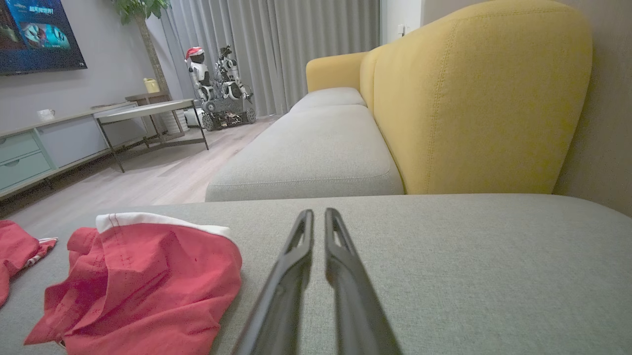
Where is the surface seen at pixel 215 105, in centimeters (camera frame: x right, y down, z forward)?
(-134.3, -122.1, 320.4)

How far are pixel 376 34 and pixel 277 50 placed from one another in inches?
54.07

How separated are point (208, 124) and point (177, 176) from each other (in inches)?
67.07

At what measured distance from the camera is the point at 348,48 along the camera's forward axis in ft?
10.810

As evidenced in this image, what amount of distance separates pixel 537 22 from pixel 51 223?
2213mm

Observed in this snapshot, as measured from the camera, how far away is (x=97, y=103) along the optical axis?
2409 millimetres

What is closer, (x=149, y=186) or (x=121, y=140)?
(x=149, y=186)

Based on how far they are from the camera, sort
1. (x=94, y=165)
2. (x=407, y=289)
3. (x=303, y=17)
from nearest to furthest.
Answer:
(x=407, y=289), (x=94, y=165), (x=303, y=17)

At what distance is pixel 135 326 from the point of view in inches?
7.38

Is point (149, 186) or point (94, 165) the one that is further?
point (94, 165)

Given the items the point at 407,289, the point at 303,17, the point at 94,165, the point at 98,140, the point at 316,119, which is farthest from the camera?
the point at 303,17

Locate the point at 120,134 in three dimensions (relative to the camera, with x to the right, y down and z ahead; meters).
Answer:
(-1.910, -0.607, 2.308)

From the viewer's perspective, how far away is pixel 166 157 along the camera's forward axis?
2310mm

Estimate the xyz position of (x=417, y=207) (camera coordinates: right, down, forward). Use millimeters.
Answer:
(165, 17, 396)

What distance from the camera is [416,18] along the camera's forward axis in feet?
5.189

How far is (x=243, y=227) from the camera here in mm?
389

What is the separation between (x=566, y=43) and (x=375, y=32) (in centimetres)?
338.4

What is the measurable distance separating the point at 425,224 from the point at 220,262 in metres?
0.273

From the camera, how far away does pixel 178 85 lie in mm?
3638

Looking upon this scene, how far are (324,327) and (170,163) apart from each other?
7.534 ft

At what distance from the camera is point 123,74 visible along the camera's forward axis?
2.716 metres

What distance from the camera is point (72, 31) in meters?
2.136

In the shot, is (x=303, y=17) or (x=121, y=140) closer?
(x=121, y=140)
